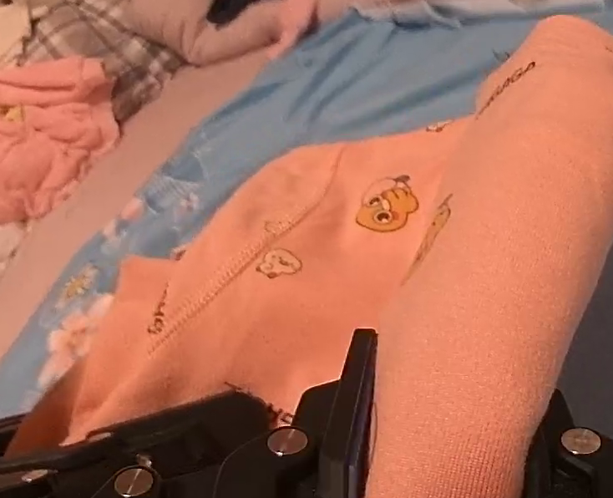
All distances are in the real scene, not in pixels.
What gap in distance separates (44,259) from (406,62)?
527 mm

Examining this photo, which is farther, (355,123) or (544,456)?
(355,123)

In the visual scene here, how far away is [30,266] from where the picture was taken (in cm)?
65.9

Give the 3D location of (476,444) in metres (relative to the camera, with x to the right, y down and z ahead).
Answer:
(0.027, 0.033, 0.079)

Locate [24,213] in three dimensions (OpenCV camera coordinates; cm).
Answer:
(-49.7, -5.1, 80.2)

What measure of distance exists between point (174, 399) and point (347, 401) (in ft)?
0.276

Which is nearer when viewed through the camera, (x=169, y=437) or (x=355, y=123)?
(x=169, y=437)

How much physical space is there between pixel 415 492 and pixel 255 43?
845 millimetres

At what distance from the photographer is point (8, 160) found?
0.797 metres

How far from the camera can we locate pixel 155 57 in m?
1.006

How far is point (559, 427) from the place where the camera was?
0.274 ft

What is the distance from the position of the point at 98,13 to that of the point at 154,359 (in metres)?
1.135

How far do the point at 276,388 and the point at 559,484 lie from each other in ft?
0.292

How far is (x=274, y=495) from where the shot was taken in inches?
2.86

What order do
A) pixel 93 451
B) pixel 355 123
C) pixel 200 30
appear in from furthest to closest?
pixel 200 30
pixel 355 123
pixel 93 451

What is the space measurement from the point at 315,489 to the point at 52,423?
12.8 cm

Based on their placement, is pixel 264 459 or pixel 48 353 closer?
pixel 264 459

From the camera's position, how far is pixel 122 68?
3.131 ft

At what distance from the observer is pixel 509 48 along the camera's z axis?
405 millimetres

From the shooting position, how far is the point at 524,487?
0.246 ft

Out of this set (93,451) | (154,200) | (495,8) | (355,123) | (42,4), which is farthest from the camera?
(42,4)

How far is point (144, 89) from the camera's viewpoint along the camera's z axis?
968mm

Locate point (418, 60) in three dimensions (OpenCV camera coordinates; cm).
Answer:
(10.8, -18.9, 48.5)
